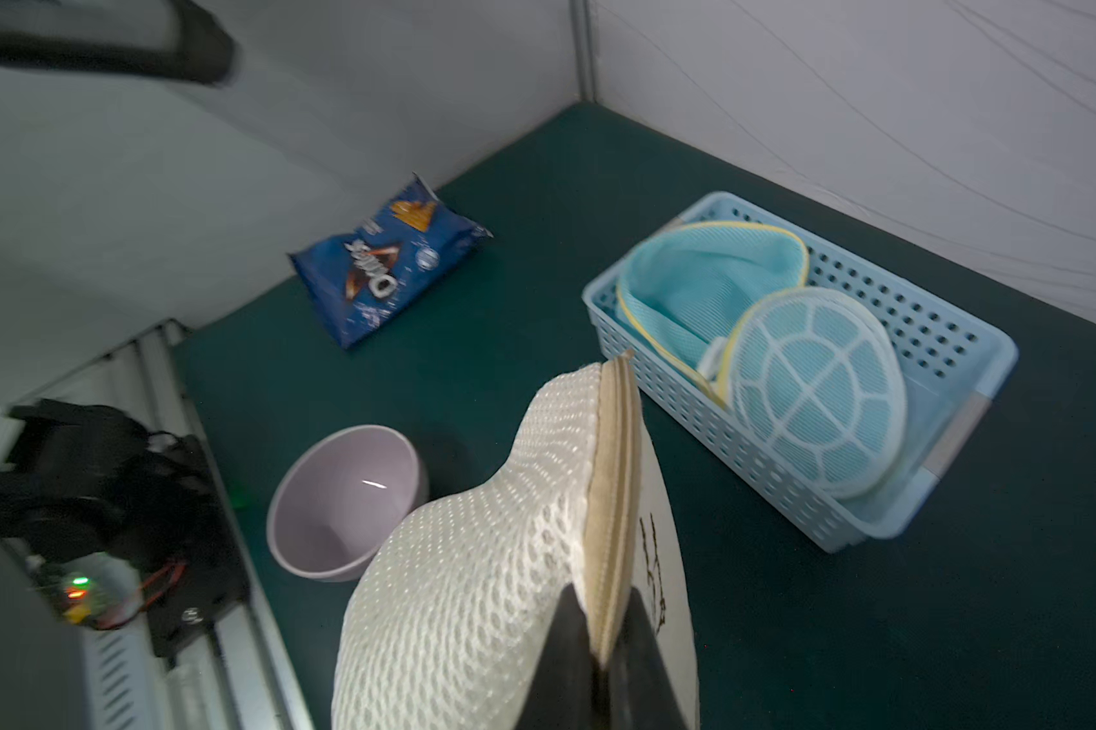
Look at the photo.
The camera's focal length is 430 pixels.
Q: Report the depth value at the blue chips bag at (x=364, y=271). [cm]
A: 55.1 centimeters.
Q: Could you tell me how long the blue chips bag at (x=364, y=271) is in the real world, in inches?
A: 8.0 inches.
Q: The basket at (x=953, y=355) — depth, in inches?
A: 15.5 inches.
